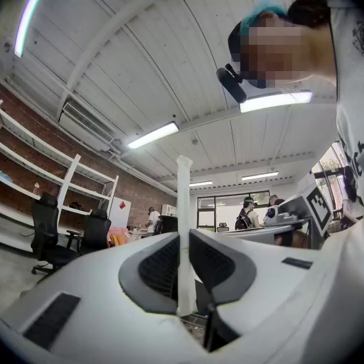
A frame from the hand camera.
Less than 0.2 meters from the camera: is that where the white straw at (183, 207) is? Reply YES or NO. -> YES
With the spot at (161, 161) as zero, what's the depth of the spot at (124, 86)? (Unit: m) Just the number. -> -1.60
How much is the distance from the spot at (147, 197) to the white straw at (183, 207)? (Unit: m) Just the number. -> 3.38
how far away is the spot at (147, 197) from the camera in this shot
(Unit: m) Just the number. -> 3.27
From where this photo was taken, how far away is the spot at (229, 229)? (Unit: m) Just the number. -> 3.55
